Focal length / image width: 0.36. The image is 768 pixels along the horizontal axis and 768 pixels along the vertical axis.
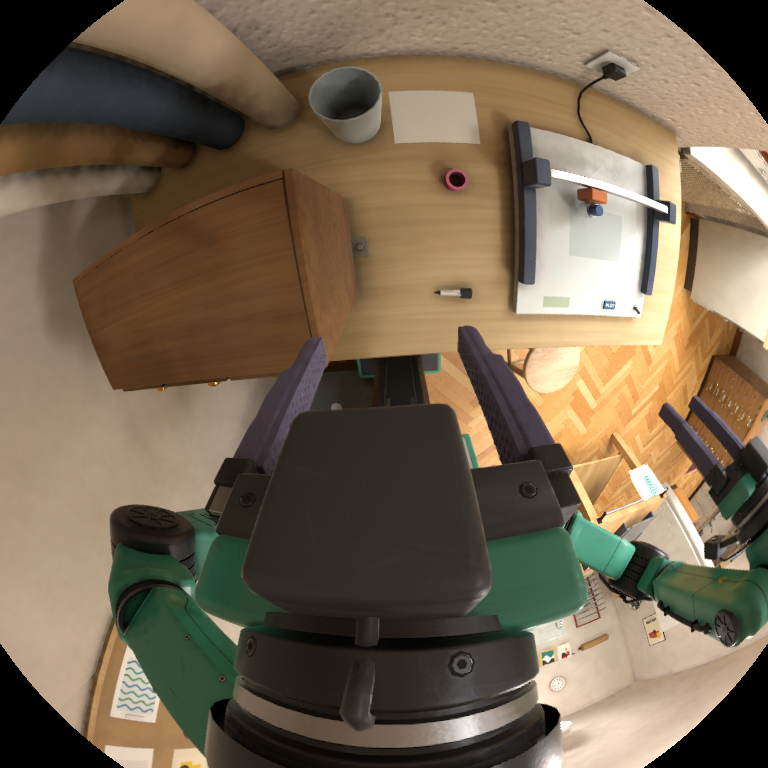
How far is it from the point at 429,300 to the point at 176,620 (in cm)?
58.0

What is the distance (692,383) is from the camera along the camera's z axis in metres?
1.559

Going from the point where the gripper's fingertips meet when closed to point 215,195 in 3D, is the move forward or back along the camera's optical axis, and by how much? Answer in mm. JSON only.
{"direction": "forward", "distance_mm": 20}

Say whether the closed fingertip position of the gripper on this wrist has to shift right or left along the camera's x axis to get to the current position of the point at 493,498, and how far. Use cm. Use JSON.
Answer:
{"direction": "right", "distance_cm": 2.0}

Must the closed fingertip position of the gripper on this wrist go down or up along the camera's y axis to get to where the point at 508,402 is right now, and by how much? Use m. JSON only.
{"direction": "down", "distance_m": 0.031}

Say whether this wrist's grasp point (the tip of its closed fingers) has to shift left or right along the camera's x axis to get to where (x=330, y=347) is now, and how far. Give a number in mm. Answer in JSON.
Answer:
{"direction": "left", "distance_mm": 63}

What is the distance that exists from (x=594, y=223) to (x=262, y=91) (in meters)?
0.648

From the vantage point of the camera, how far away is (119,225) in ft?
1.291

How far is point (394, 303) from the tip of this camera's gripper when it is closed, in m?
0.401

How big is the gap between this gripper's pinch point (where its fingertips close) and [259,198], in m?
0.183

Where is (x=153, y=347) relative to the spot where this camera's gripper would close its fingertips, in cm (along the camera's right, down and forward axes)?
(-30.0, -2.2, 10.4)

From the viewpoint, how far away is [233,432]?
3.184 ft

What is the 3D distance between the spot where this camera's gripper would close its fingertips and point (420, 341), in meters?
0.431

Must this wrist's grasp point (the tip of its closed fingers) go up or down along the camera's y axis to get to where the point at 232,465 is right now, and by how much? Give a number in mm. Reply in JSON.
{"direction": "down", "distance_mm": 51}

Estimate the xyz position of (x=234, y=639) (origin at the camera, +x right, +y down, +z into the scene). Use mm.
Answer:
(-560, 957, 621)

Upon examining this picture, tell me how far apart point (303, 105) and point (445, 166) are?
302 millimetres

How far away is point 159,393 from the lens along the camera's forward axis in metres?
0.602

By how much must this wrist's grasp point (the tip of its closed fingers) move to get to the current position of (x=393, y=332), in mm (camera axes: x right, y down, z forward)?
(16, -83, 410)

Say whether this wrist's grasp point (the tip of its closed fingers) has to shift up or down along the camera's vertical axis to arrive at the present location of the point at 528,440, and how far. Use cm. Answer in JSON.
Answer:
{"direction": "down", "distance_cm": 4.3}

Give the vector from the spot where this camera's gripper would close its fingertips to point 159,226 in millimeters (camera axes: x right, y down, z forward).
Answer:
(-243, -143, 28)
